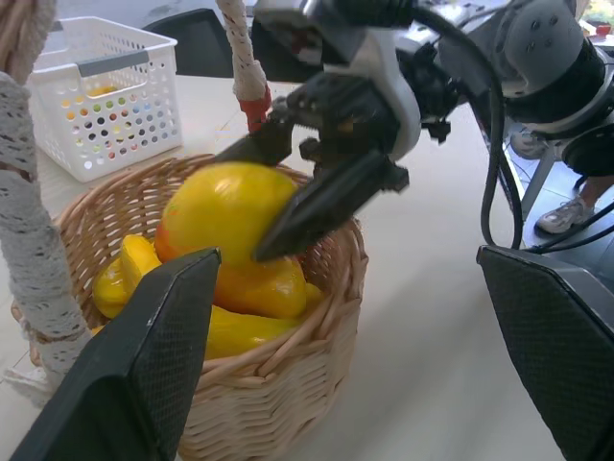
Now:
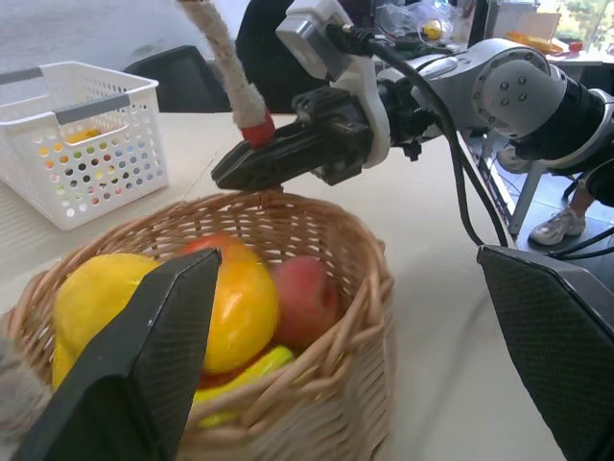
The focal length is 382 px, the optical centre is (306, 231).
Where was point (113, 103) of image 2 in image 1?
[133, 58]
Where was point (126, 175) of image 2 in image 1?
[142, 132]
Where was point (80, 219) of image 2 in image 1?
[97, 172]
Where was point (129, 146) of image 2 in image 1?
[146, 103]
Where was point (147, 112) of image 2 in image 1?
[164, 71]
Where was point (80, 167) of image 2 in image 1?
[98, 121]
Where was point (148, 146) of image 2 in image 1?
[164, 105]
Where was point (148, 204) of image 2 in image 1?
hidden
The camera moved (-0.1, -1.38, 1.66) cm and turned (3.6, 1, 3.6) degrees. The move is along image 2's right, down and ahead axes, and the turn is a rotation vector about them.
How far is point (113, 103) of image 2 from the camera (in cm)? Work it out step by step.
Match in image 1: (133, 58)
Lens distortion: small
Corrected for the turn = (133, 58) rotated by (-3.6, -1, -3.6) degrees = (120, 96)
Parallax in x = 120 - 113 = 7 px, too small to triangulate
Depth ≈ 42.1 cm
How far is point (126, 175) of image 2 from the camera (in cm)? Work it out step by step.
Match in image 1: (142, 132)
Lens distortion: small
Corrected for the turn = (142, 132) rotated by (-3.6, -1, -3.6) degrees = (131, 167)
Parallax in y = 167 - 175 = -8 px, too small to triangulate
Depth ≈ 47.8 cm
